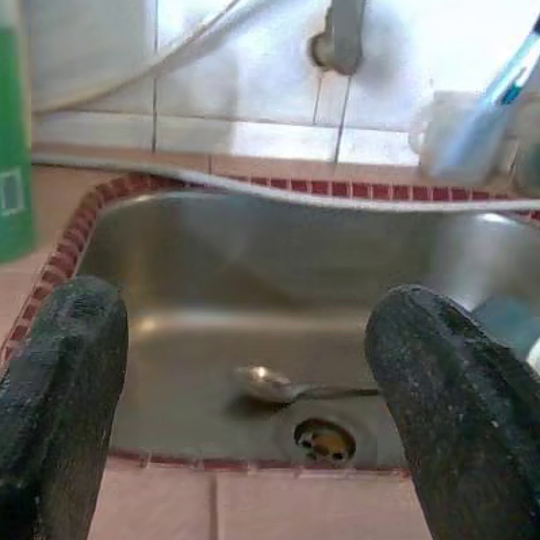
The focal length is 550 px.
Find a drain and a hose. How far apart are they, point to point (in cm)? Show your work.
Drain: at (322, 441), depth: about 45.9 cm
Hose: at (176, 48), depth: about 51.0 cm
Gap in the image plane: about 37.4 cm
Depth gap = 51.0 - 45.9 = 5.1 cm
Total distance = sqrt(gap in the image plane^2 + depth gap^2) = sqrt(37.4^2 + 5.1^2) = 37.7 cm
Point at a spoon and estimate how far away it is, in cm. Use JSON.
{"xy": [280, 385], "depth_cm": 49.1}
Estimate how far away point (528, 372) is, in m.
0.073
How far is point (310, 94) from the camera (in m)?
0.544
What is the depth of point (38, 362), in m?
0.072
